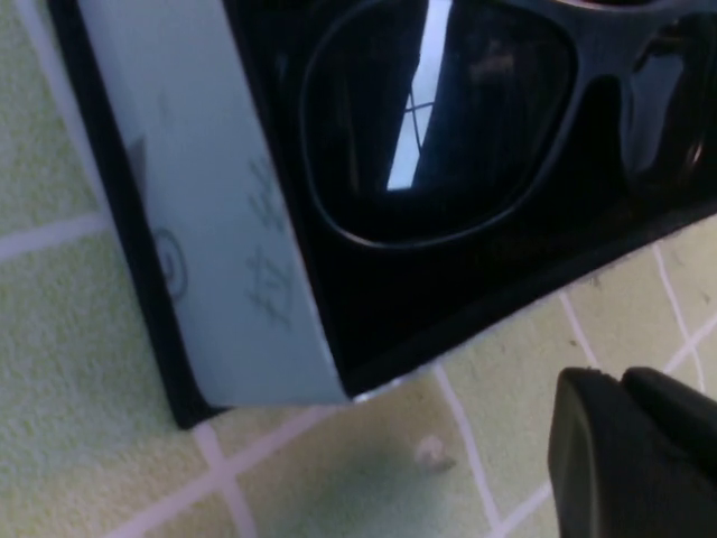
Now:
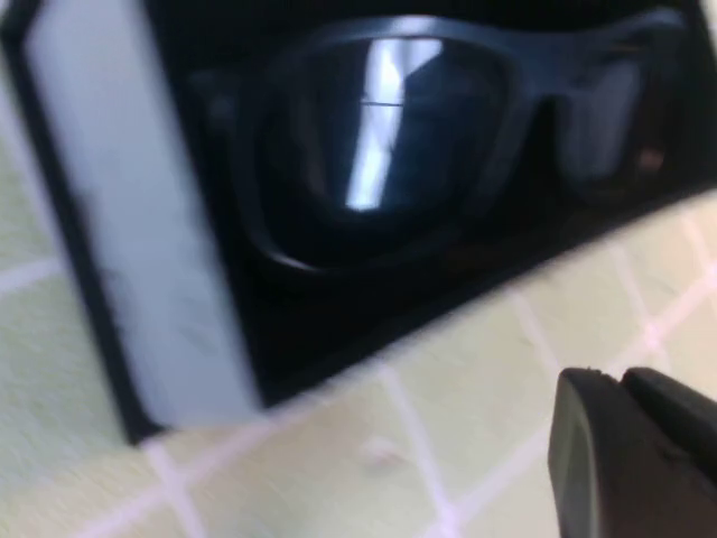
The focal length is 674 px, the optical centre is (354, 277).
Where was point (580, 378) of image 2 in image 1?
on the gripper
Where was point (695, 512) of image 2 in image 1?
on the gripper
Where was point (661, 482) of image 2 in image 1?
on the gripper
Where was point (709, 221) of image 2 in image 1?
out of view
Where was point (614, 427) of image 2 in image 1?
on the gripper
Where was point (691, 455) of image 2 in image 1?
on the gripper
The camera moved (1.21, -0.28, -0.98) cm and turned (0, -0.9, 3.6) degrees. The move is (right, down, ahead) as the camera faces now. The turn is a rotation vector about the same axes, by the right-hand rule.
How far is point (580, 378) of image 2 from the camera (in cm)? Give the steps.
In image 1: it moves with the camera, so can't triangulate
Depth by eye: about 11.0 cm
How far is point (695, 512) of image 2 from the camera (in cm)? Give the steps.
In image 1: it moves with the camera, so can't triangulate
Depth by eye: about 7.1 cm
